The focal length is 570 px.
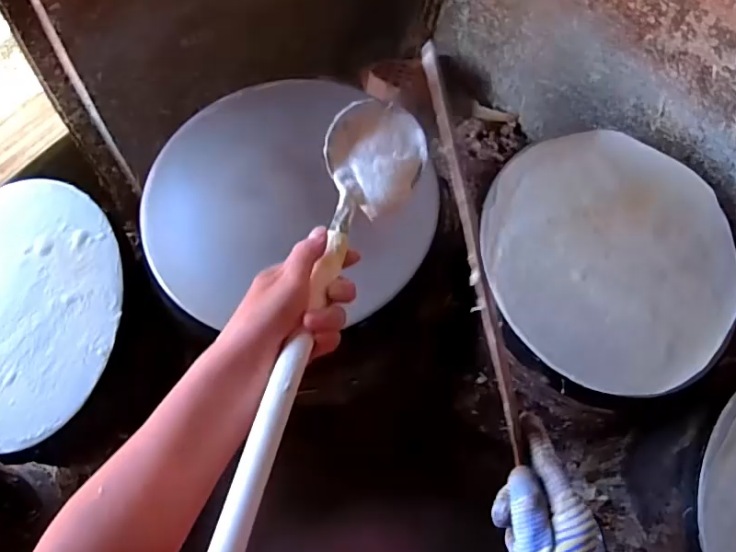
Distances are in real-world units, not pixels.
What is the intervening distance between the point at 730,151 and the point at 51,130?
4.459ft

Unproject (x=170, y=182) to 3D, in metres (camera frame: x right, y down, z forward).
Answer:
(-0.254, -0.118, 0.687)

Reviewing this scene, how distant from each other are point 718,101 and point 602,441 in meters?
0.656

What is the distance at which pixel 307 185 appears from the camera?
0.674m

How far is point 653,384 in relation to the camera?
59.0 centimetres

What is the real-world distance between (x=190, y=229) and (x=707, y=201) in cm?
69.6

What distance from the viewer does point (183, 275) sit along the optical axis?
0.650 m

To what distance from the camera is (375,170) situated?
501 millimetres

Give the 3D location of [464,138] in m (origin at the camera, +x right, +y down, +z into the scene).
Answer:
(0.195, -0.283, 1.123)

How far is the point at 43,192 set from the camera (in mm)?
703

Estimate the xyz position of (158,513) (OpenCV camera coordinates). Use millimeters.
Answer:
(-131, 144, 308)

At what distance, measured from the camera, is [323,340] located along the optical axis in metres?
0.392

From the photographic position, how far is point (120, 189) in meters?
1.249

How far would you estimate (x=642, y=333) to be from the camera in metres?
0.613

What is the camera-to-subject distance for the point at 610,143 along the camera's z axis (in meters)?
0.709
